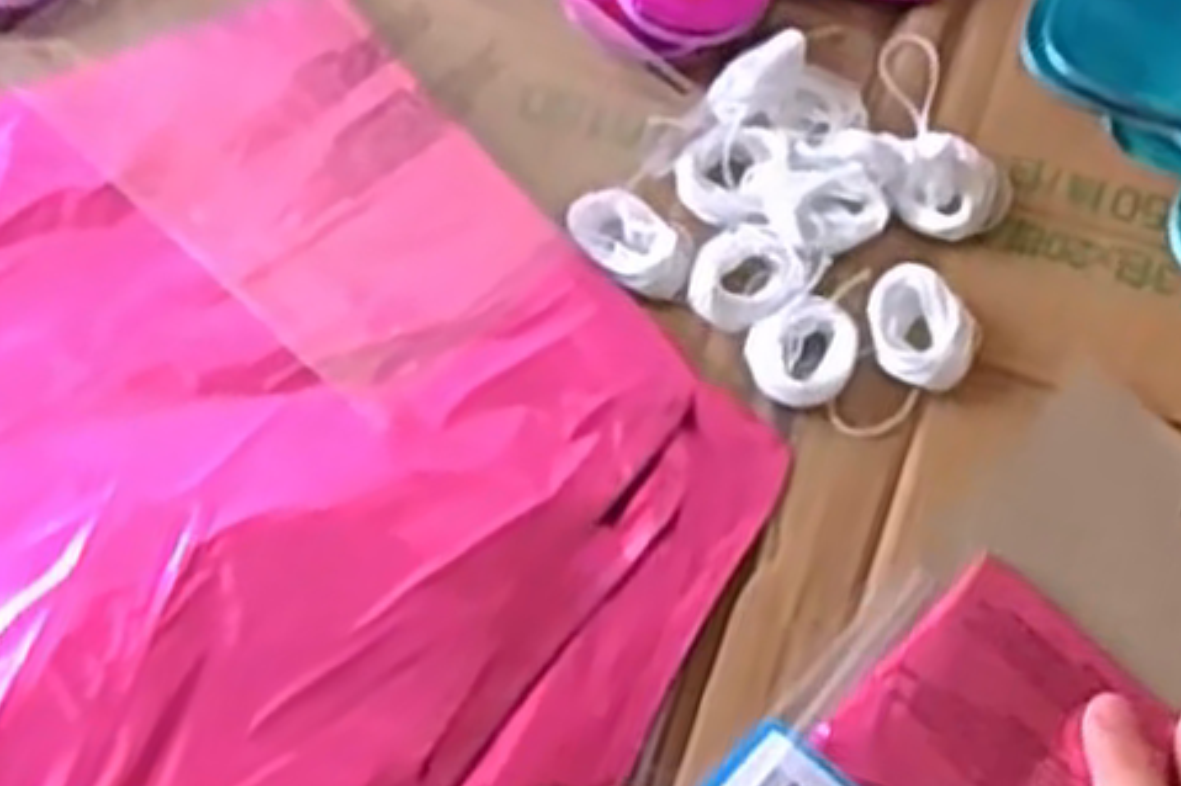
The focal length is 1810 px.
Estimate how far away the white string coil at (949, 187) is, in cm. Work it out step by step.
Endpoints: (891, 187), (1009, 187)
Real size: about 3.1 cm
Size in the image = 1009 - 891 = 118 px
Distance = focal length * real size / size in the image = 1810 * 3.1 / 118 = 47.6 cm
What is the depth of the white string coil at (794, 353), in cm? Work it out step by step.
Endpoints: (809, 292), (809, 413)
Real size: about 3.0 cm
Size in the image = 413 - 292 = 121 px
Distance = focal length * real size / size in the image = 1810 * 3.0 / 121 = 44.9 cm
